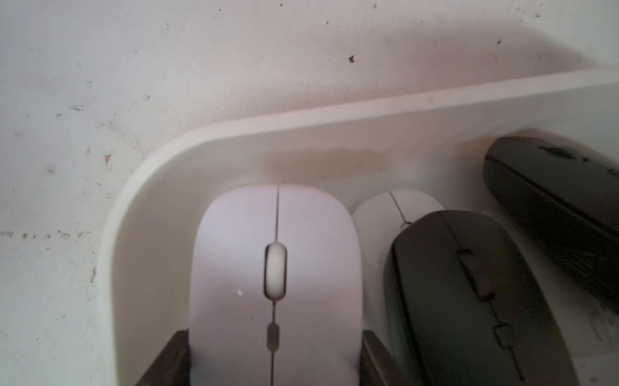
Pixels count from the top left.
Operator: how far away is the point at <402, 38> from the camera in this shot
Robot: ~6.7 inches
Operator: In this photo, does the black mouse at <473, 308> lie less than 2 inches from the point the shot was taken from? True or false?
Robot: False
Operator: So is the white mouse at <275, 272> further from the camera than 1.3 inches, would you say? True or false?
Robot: True
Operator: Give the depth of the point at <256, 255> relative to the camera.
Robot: ~3.1 inches
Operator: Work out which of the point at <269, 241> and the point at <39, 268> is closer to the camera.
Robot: The point at <269, 241>
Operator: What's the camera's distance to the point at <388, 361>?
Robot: ~3.1 inches
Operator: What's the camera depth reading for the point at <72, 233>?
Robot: ~5.4 inches
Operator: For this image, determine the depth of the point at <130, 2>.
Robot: ~6.0 inches
